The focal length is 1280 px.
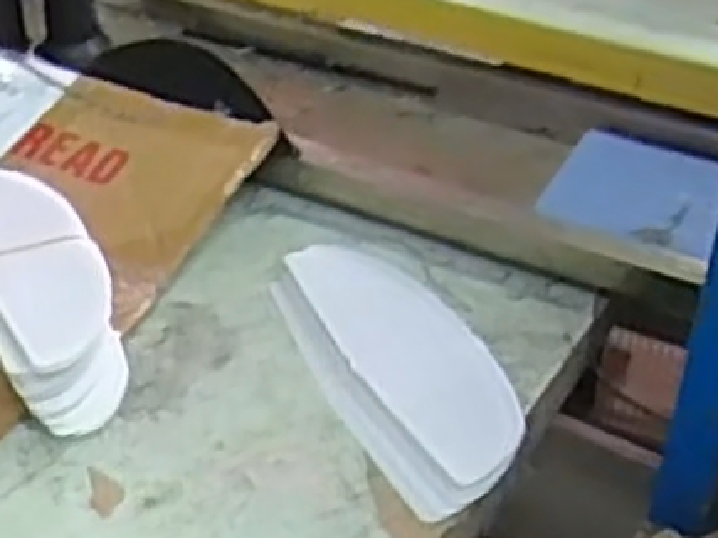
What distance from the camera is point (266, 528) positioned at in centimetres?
64.7

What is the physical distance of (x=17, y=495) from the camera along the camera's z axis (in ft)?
2.14

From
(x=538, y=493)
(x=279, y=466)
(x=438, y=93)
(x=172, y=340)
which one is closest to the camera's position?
(x=279, y=466)

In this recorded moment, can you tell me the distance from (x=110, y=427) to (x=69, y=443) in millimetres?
25

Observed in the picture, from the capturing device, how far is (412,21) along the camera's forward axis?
1038mm

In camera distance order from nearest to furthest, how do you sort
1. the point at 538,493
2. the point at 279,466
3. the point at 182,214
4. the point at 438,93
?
the point at 279,466 → the point at 182,214 → the point at 438,93 → the point at 538,493

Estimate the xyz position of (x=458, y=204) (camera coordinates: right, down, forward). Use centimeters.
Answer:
(6.7, -4.5, 88.4)

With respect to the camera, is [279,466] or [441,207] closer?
[279,466]

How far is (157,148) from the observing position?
904 mm

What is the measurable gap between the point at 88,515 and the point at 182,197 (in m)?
0.28

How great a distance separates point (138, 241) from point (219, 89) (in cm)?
15.5

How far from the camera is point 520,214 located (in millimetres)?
869

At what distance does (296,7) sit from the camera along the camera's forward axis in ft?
3.57

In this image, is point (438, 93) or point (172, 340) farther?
point (438, 93)

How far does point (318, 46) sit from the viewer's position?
1.09 meters

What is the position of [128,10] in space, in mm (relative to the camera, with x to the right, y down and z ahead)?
(-213, -239, 1165)

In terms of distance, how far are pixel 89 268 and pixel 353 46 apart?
0.42 metres

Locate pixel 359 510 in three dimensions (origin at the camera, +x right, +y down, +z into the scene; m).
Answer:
(-0.001, 0.124, 0.663)

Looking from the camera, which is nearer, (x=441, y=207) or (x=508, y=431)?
(x=508, y=431)

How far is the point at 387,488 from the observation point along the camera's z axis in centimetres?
67.6

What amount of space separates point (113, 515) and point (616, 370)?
1.19 metres

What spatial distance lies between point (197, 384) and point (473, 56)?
15.86 inches

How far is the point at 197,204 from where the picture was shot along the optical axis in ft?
2.83
